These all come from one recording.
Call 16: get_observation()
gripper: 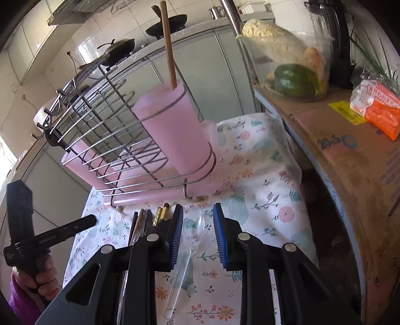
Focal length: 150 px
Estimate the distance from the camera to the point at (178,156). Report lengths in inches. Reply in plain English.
I'd say 7.4 inches.
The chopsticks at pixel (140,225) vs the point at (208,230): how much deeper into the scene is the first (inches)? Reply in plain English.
About 1.5 inches.
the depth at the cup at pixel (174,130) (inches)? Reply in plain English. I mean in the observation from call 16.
Estimated at 6.1 inches.
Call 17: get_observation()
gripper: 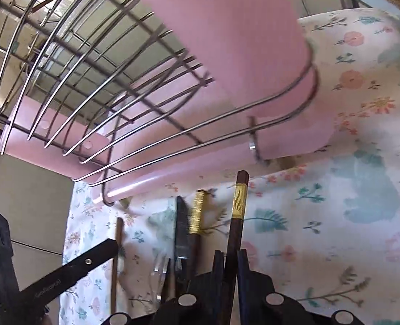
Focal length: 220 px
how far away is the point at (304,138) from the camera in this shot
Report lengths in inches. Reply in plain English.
It's 4.8 inches away.
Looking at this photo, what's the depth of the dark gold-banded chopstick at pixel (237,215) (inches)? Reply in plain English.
4.8 inches, roughly.
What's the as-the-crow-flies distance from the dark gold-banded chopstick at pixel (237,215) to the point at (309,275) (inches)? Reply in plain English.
Looks like 2.3 inches.
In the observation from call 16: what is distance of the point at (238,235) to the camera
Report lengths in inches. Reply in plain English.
Its depth is about 3.1 inches.
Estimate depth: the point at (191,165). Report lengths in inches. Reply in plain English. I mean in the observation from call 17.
It's 6.6 inches away.
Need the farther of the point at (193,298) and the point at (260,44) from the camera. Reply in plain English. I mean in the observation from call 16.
the point at (260,44)
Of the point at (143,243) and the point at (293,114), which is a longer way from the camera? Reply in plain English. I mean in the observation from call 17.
The point at (143,243), I'd say.
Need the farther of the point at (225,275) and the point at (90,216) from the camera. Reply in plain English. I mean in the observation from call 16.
I'd go with the point at (90,216).
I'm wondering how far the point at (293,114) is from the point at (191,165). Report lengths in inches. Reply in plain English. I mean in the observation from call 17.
My estimate is 3.2 inches.
